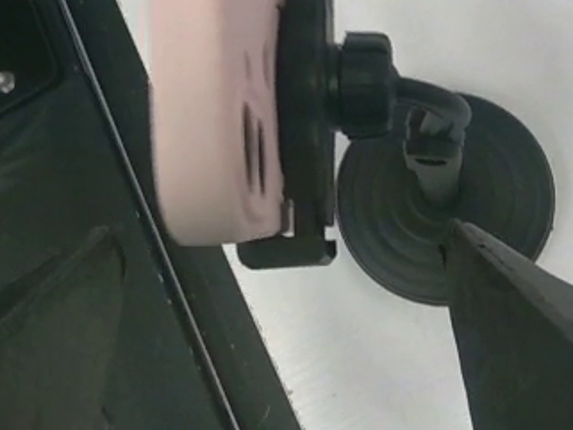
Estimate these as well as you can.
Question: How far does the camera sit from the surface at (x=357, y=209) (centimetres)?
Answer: 37.4 cm.

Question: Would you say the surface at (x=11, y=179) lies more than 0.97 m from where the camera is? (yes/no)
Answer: No.

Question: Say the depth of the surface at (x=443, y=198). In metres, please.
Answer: 0.352 m.

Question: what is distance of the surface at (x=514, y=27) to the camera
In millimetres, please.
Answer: 369 mm.

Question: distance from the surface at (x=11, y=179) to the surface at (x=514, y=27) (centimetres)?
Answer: 31.0 cm.

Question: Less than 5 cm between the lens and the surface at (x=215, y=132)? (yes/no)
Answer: No.

